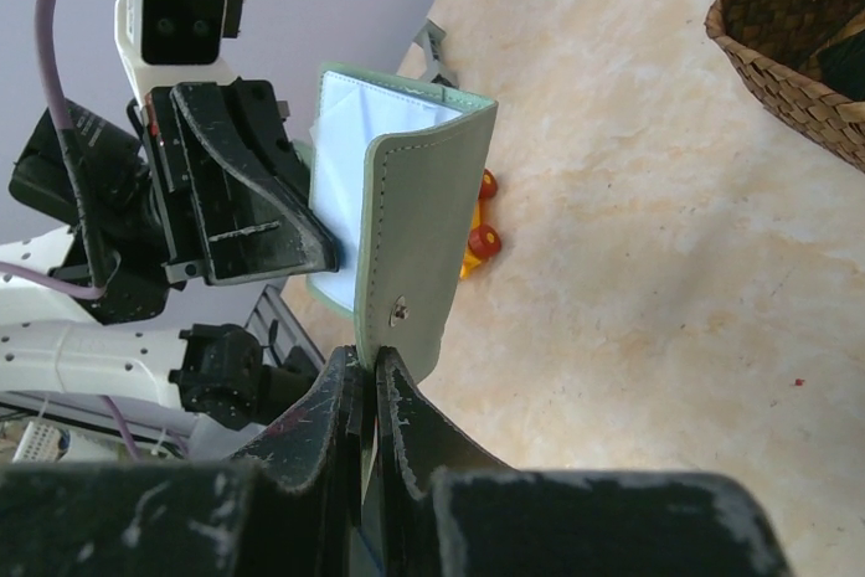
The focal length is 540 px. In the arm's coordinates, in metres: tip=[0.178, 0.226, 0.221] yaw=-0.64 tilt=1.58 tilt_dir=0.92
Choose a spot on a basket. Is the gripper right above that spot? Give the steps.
Basket: pixel (776, 19)
Going straight down, the gripper lands at: (720, 512)
Error right in the image ~ 0.140 m
Error up in the image ~ 0.201 m
Image right, in the arm's axes = (cos(yaw), sin(yaw)) = (cos(-0.64), sin(-0.64)) = (0.802, -0.597)
Image up, in the arm's axes = (-sin(yaw), cos(yaw)) = (0.597, 0.802)
Move = error right * image right + error up * image up = 0.140 * (0.802, -0.597) + 0.201 * (0.597, 0.802) = (0.232, 0.078) m
Goal = tip + move = (0.178, 0.226) + (0.232, 0.078) = (0.410, 0.304) m
Length of the move = sqrt(0.232**2 + 0.078**2) = 0.245 m
Lined up (within 0.02 m)? 0.245 >= 0.02, so no
